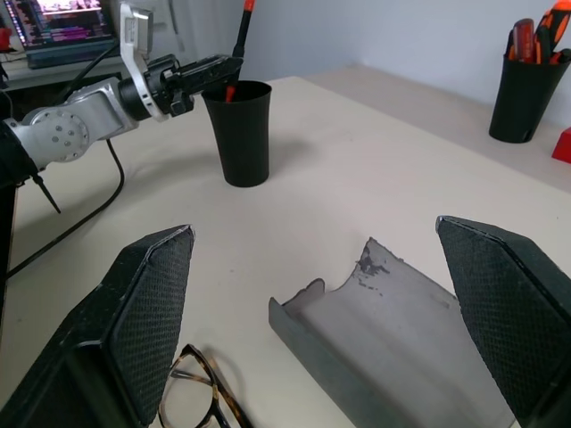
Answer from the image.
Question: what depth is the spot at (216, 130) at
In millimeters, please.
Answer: Around 409 mm.

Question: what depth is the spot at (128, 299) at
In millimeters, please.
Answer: Around 62 mm.

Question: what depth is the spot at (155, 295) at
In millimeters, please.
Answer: Around 73 mm.

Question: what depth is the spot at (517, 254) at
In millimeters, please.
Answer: Around 70 mm.

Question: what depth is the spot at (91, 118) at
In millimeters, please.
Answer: Around 372 mm.

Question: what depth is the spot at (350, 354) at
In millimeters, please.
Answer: Around 256 mm.

